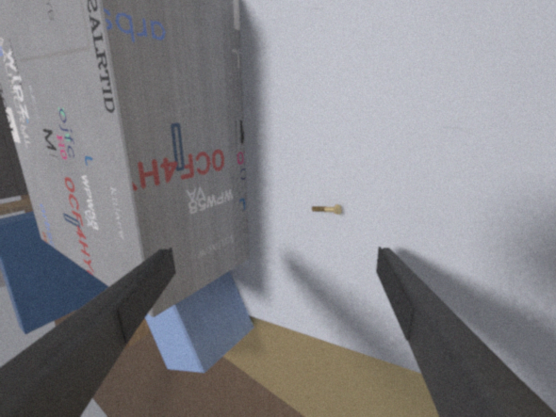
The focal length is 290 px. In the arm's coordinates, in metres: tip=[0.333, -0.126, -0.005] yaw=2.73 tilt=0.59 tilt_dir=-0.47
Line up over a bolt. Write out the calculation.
Bolt: pixel (331, 209)
Spot straight below the gripper: (320, 228)
Error right in the picture ≈ 0.008 m
Error up in the picture ≈ 0.013 m
Picture right, in the arm's axes = (cos(yaw), sin(yaw)) = (cos(2.73), sin(2.73)) = (-0.916, 0.400)
Picture up, in the arm's axes = (-sin(yaw), cos(yaw)) = (-0.400, -0.916)
Move = error right · picture right + error up · picture up = 0.008 · (-0.916, 0.400) + 0.013 · (-0.400, -0.916) = (-0.013, -0.009) m
Target = tip + move = (0.333, -0.126) + (-0.013, -0.009) = (0.320, -0.135) m
Distance to move = √((-0.013)² + (-0.009)²) = 0.016 m
Already lined up (within 0.02 m)? 0.016 < 0.02, so yes
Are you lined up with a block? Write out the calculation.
Block: pixel (202, 326)
Spot straight below the gripper: (320, 228)
Error right in the picture ≈ -0.063 m
Error up in the picture ≈ -0.068 m
Picture right, in the arm's axes = (cos(yaw), sin(yaw)) = (cos(2.73), sin(2.73)) = (-0.916, 0.400)
Picture up, in the arm's axes = (-sin(yaw), cos(yaw)) = (-0.400, -0.916)
Move = error right · picture right + error up · picture up = -0.063 · (-0.916, 0.400) + (-0.068) · (-0.400, -0.916) = (0.085, 0.037) m
Target = tip + move = (0.333, -0.126) + (0.085, 0.037) = (0.418, -0.089) m
Distance to move = √(0.085² + 0.037²) = 0.093 m
Lined up (within 0.02 m)? 0.093 ≥ 0.02, so no
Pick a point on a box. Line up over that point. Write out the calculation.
Box: pixel (129, 117)
Spot straight below the gripper: (320, 228)
Error right in the picture ≈ -0.051 m
Error up in the picture ≈ 0.059 m
Picture right, in the arm's axes = (cos(yaw), sin(yaw)) = (cos(2.73), sin(2.73)) = (-0.916, 0.400)
Picture up, in the arm's axes = (-sin(yaw), cos(yaw)) = (-0.400, -0.916)
Move = error right · picture right + error up · picture up = -0.051 · (-0.916, 0.400) + 0.059 · (-0.400, -0.916) = (0.023, -0.074) m
Target = tip + move = (0.333, -0.126) + (0.023, -0.074) = (0.356, -0.200) m
Distance to move = √(0.023² + (-0.074)²) = 0.077 m
Already lined up (within 0.02 m)? 0.077 ≥ 0.02, so no
